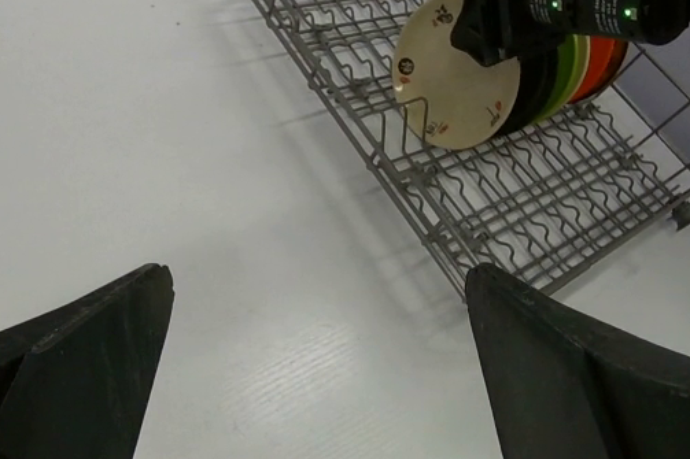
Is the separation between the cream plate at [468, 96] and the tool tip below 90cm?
Yes.
